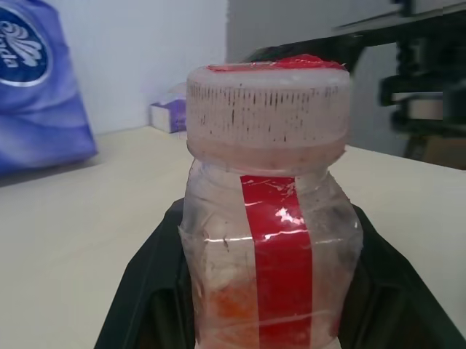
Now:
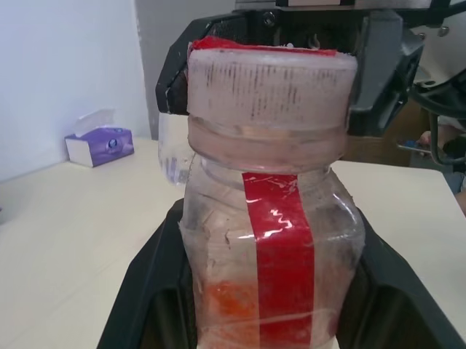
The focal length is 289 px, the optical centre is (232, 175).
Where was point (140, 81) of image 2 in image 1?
[222, 61]
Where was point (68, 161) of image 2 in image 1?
[150, 126]
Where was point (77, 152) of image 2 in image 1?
[159, 118]
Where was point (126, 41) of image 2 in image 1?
[215, 23]
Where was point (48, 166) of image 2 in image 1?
[133, 127]
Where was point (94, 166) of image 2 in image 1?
[171, 132]
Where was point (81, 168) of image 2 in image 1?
[160, 132]
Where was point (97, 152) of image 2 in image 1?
[175, 120]
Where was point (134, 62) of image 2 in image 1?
[219, 43]
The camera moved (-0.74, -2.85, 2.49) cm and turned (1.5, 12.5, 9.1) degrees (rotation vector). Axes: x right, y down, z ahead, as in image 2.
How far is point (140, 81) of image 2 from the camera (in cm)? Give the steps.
In image 1: (222, 61)
Lens distortion: small
Without the rotation = (222, 61) rotated by (-1.5, -12.5, -9.1) degrees = (140, 74)
Disparity in y = 74 - 81 = -7 px, too small to triangulate
Estimated depth ≈ 83.8 cm
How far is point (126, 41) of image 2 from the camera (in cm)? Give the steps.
In image 1: (215, 23)
Lens distortion: small
Without the rotation = (215, 23) rotated by (-1.5, -12.5, -9.1) degrees = (126, 36)
Disparity in y = 36 - 41 = -5 px, too small to triangulate
Estimated depth ≈ 77.3 cm
